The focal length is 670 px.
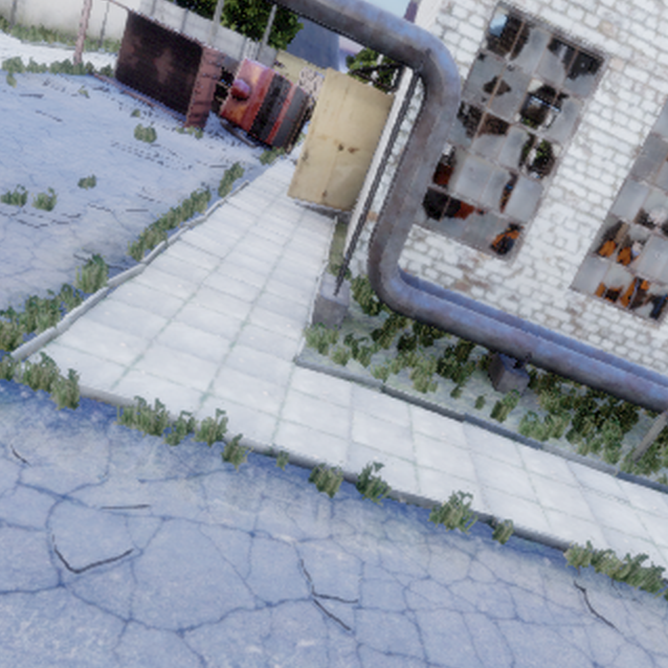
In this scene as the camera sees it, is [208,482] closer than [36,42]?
Yes

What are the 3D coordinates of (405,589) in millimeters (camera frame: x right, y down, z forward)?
(747, 2659, 6639)

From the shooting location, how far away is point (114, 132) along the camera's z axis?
22555 mm

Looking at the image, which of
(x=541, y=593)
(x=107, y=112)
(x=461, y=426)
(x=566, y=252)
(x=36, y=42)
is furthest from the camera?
(x=36, y=42)

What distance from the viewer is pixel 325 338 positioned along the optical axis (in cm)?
1188

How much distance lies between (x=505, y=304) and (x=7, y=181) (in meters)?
11.4

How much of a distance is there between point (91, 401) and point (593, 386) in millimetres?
9633

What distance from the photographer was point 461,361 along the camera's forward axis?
42.2 ft

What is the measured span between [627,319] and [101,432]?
14.3 metres

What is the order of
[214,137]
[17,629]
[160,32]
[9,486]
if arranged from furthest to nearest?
[160,32] → [214,137] → [9,486] → [17,629]

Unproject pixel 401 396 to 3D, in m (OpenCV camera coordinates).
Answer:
(1.16, 1.10, 11.15)

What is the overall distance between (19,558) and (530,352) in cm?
988

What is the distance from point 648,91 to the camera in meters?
15.5

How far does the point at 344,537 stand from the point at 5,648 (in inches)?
134

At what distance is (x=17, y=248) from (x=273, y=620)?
26.5ft

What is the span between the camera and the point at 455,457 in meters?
9.88

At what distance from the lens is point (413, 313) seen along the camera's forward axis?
12896 mm

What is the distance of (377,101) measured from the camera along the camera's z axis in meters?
21.8

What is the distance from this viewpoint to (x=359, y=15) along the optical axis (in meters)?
11.3

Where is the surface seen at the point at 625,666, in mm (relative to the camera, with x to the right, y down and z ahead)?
(3149, 3607, 6584)

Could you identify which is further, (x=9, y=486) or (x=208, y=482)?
(x=208, y=482)

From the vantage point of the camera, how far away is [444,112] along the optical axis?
1170cm

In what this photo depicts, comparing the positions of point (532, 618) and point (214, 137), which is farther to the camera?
point (214, 137)
